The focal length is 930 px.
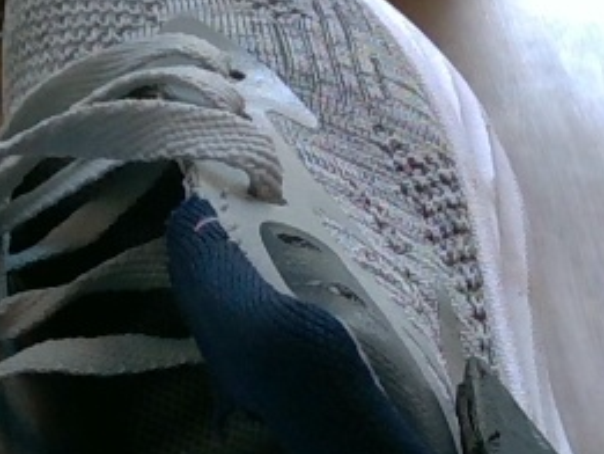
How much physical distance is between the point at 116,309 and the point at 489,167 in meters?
0.076

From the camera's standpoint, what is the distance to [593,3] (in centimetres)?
109.8

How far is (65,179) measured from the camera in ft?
0.421

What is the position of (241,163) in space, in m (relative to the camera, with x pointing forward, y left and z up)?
(0.108, 0.007, 0.008)

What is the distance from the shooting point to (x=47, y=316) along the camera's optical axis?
121mm

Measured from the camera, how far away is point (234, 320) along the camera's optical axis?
0.079 m

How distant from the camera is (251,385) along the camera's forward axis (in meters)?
0.077

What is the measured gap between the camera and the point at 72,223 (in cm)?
12.7

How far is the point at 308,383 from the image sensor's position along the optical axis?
0.075 meters

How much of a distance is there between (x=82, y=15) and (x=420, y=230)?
0.076 metres

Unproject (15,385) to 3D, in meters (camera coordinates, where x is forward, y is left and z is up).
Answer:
(0.117, 0.035, -0.019)

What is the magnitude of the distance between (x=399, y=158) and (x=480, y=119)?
39mm

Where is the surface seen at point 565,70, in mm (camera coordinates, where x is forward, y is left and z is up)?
(998, -292, 173)

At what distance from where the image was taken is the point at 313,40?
0.165 meters

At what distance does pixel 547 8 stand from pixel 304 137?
104.2 cm

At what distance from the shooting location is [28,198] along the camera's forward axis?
5.13 inches

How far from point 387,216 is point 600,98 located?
0.882 meters
